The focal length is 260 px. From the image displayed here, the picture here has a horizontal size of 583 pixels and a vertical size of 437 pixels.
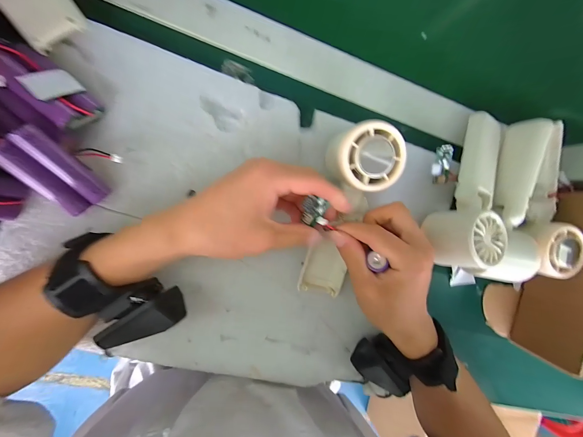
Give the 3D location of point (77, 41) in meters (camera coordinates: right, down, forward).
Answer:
(-0.173, -0.144, 0.207)

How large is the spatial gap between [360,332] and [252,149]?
0.728 feet

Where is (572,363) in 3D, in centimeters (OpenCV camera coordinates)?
(29.0, 15.0, 26.4)

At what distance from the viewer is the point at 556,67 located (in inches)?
16.99

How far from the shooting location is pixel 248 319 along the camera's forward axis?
262 millimetres

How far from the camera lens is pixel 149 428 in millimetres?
206

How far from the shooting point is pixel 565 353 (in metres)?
0.269

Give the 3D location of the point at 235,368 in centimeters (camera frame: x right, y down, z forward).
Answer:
(-5.7, 15.2, 26.0)

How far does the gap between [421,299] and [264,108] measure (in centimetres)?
21.8

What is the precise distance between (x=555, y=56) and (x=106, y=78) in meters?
0.664

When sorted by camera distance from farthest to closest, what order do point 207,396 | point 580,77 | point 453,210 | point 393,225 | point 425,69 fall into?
1. point 425,69
2. point 580,77
3. point 453,210
4. point 207,396
5. point 393,225

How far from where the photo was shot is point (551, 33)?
44.2 cm

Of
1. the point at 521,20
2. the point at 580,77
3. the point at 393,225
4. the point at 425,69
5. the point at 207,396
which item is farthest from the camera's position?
the point at 425,69

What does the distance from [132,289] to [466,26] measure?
81.9 centimetres

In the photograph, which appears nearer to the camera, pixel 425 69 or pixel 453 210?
pixel 453 210

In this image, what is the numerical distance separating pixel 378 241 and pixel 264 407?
19.0 centimetres

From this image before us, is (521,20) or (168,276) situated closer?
(168,276)

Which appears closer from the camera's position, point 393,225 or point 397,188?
point 393,225

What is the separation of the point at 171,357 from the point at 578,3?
30.08 inches

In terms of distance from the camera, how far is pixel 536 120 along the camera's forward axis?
259mm

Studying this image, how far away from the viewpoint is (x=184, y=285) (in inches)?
9.57

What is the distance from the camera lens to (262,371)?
0.265 meters

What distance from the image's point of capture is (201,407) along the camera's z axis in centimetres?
22.4
